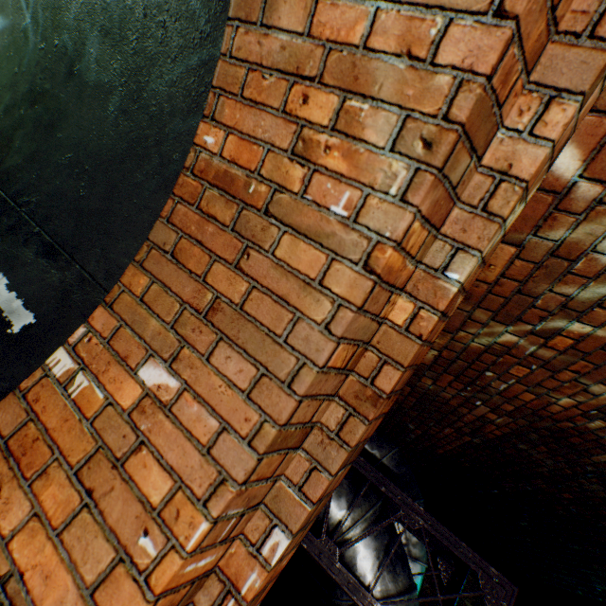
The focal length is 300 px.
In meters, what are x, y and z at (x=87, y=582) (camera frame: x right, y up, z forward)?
(-0.46, -0.60, 0.65)

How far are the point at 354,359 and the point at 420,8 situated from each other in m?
0.80

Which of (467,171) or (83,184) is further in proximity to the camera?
(83,184)

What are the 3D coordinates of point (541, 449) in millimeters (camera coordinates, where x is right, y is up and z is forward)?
(2324, -1428, 2957)

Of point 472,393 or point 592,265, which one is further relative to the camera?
point 472,393

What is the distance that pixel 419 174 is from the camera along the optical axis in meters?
0.63

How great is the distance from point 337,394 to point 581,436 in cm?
277

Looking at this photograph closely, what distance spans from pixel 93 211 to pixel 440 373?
315cm

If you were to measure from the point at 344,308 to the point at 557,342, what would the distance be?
6.36 ft

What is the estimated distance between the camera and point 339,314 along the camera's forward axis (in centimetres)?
70

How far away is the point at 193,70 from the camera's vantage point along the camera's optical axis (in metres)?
1.79

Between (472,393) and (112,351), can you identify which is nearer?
(112,351)

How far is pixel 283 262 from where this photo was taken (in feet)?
2.53

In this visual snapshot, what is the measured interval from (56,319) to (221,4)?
2.00 meters

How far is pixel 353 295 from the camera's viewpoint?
2.27ft

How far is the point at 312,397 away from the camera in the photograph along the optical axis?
2.55ft

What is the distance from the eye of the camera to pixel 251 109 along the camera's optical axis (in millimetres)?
818

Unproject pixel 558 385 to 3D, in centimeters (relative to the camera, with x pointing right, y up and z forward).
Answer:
(185, -60, 220)

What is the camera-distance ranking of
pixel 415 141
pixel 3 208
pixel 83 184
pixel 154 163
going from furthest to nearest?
1. pixel 3 208
2. pixel 83 184
3. pixel 154 163
4. pixel 415 141

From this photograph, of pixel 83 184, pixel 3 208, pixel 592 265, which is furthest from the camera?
pixel 3 208

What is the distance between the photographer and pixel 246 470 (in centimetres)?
69

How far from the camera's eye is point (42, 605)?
2.10 ft

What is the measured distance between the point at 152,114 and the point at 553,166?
7.43 ft
